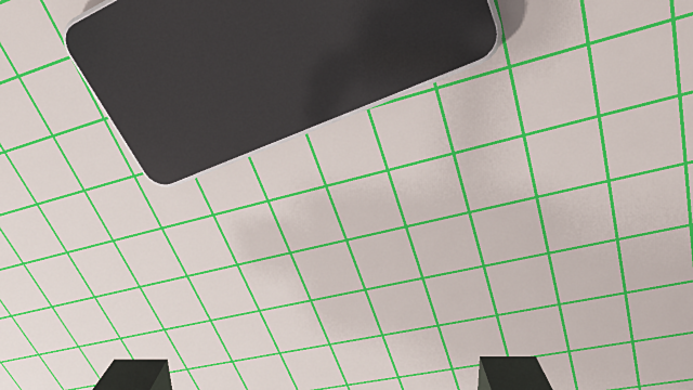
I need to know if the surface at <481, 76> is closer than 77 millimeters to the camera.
No.

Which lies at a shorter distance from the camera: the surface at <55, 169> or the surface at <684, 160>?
surface at <684, 160>

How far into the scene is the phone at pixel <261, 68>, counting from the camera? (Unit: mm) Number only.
193

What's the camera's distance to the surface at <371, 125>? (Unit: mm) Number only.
205

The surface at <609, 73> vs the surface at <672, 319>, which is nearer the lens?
surface at <609, 73>

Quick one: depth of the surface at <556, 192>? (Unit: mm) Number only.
207

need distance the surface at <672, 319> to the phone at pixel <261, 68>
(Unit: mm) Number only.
200

